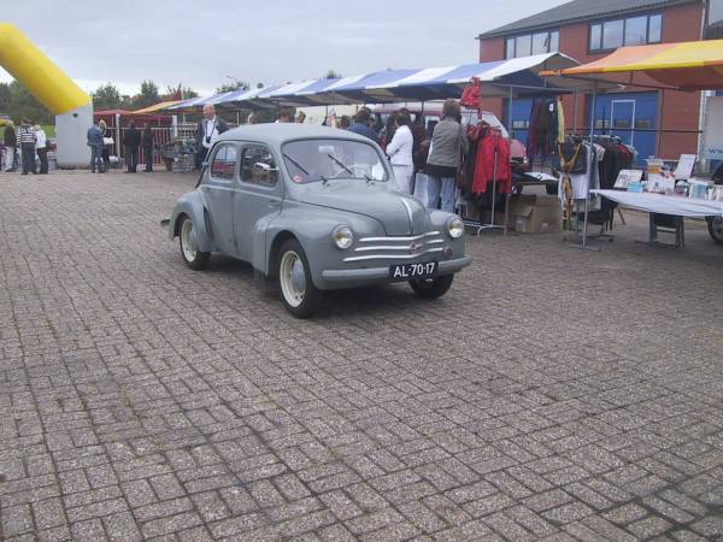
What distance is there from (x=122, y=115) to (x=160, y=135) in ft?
9.00

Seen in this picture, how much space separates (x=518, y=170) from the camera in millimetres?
13039

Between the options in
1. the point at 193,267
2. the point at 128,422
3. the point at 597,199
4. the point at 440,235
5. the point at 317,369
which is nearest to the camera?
the point at 128,422

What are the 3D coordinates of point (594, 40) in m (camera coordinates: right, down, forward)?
(10.34, -10.24, 33.19)

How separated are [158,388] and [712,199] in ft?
25.5

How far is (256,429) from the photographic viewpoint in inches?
173

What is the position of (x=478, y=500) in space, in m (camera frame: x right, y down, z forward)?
(0.57, 1.10, 3.60)

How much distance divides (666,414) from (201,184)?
5.99 meters

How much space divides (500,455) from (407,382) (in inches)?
48.4

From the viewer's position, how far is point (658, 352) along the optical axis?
5992 millimetres

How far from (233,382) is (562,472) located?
233cm

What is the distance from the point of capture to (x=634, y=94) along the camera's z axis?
29.3m

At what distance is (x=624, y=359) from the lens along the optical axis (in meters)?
5.79

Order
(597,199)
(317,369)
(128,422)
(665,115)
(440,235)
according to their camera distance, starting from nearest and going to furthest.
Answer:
(128,422) < (317,369) < (440,235) < (597,199) < (665,115)

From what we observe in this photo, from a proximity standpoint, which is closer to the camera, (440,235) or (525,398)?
(525,398)

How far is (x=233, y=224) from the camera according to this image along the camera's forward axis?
8.09 meters

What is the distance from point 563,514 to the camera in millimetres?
3484

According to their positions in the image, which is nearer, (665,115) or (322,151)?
(322,151)

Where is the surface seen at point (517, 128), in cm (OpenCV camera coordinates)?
(668, -611, 3203)

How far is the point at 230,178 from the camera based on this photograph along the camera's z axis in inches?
325

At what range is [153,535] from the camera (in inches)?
129

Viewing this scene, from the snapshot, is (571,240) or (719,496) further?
(571,240)

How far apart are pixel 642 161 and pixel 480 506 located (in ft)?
88.1
